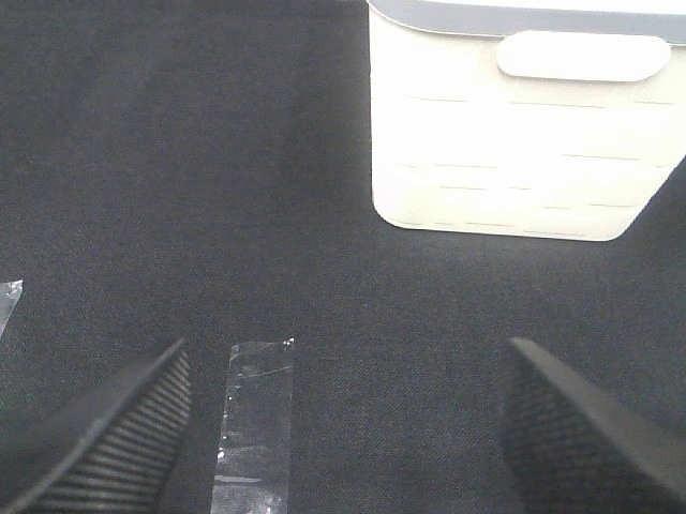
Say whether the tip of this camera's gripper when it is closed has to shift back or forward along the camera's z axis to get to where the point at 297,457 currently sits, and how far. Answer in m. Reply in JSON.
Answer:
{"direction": "forward", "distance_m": 0.208}

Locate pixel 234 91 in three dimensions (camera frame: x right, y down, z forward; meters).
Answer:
(-0.111, -0.150, 0.548)

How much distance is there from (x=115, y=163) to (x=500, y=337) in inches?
14.07

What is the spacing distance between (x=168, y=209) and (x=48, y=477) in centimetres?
40.3

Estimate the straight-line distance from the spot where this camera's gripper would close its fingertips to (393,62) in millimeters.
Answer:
227

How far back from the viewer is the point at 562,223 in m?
0.416

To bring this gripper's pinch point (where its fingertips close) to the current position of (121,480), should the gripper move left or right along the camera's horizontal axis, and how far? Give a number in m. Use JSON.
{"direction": "left", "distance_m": 0.035}

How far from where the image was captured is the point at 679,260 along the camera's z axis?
427 mm

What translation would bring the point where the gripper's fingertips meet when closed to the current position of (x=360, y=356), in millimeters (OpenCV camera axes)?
(12, 50, 250)

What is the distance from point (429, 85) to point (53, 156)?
355 millimetres

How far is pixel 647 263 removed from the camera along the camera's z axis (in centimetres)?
42.5

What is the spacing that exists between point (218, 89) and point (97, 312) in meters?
0.265

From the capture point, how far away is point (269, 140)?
19.84 inches

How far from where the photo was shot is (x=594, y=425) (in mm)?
82

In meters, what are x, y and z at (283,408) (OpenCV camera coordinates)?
(-0.038, 0.110, 0.347)

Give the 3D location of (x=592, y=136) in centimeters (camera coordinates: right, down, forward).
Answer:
(15.4, -6.3, 33.5)

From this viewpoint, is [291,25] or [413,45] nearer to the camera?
[413,45]

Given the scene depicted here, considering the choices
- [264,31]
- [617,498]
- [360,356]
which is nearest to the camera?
[617,498]

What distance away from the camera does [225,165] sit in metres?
0.483

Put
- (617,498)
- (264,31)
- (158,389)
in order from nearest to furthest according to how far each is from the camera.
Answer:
(617,498) < (158,389) < (264,31)

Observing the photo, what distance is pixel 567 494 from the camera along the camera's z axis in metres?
0.088

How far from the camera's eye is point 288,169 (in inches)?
18.98

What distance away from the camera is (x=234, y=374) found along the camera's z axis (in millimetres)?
361

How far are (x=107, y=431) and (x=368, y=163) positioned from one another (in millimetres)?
424

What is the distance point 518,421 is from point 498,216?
12.76 inches

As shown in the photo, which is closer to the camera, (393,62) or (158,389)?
(158,389)

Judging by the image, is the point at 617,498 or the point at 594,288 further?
the point at 594,288
